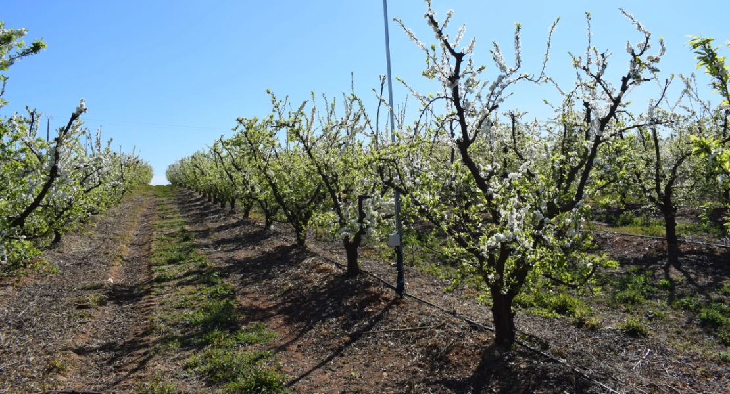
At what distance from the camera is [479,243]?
571cm

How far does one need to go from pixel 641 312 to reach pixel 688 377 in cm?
274

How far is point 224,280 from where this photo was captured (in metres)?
11.5

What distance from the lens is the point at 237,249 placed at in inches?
632

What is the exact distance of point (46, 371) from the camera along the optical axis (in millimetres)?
5961

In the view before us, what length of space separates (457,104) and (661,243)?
10431 mm

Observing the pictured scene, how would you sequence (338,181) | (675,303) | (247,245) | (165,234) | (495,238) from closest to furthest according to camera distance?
(495,238) → (675,303) → (338,181) → (247,245) → (165,234)

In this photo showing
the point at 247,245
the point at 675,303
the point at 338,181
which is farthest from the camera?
the point at 247,245

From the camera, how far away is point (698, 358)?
6.09m

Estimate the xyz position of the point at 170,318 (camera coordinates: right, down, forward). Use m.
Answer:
(-3.77, 2.36, 8.52)

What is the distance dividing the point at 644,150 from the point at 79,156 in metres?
16.8

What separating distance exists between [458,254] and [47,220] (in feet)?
35.7

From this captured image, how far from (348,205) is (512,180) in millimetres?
5552

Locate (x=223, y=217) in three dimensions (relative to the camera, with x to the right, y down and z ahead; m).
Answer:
(-8.42, 1.20, 26.19)

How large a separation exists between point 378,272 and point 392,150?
4375 mm

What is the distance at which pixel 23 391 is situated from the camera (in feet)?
17.7

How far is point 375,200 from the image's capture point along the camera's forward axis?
9250mm

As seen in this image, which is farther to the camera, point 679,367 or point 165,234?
point 165,234

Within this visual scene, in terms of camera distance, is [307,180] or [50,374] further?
[307,180]

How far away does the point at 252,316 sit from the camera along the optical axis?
8.64m

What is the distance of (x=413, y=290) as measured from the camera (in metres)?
9.53

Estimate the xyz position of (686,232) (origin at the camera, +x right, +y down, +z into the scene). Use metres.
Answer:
(10.23, 1.14, 13.98)

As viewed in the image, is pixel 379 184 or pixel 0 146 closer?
pixel 0 146
